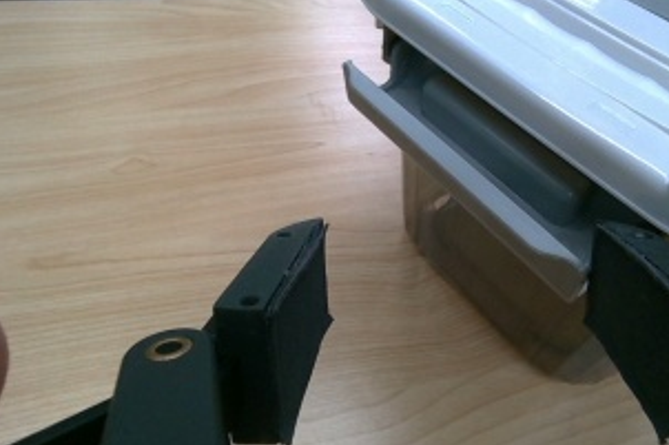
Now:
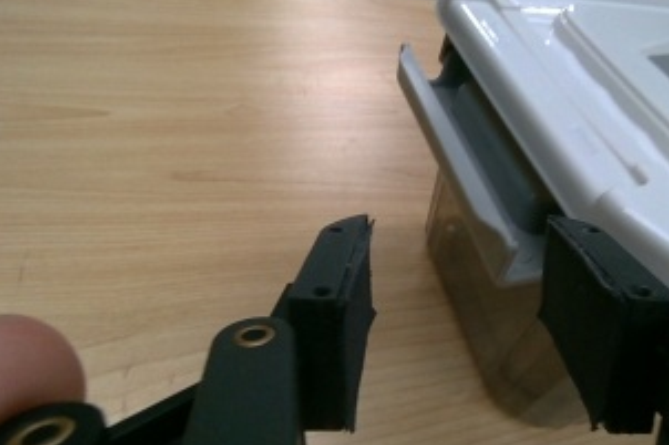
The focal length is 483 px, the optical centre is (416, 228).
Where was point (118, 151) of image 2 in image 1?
out of view
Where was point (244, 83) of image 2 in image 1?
[142, 129]
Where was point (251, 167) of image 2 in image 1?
[129, 241]
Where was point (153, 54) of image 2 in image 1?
[41, 105]
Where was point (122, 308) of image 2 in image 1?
out of view
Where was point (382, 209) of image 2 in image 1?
hidden
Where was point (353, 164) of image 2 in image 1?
[257, 222]
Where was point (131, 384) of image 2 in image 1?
out of view
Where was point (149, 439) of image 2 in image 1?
on the gripper
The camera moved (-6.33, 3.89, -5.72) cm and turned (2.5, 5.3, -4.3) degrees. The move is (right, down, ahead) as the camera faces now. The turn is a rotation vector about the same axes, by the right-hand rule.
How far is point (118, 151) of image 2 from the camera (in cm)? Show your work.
In image 1: out of view, so can't triangulate
Depth ~ 25.4 cm
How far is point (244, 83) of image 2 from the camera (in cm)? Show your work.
In image 1: (142, 129)
Lens distortion: small
With the camera's turn undone = (142, 129) rotated by (-2.5, -5.3, 4.3) degrees = (91, 123)
Shift in x = 91 - 244 = -153 px
Pixels from centre = 91 - 416 = -325 px
Depth = (focal length * move right - pixels from centre * move ahead) / shift = (483 * (-6.33) - (-325) * (-5.72)) / (-153) = (-3057.39 - 1859) / (-153) = -4916.39 / (-153) = 32.1 cm
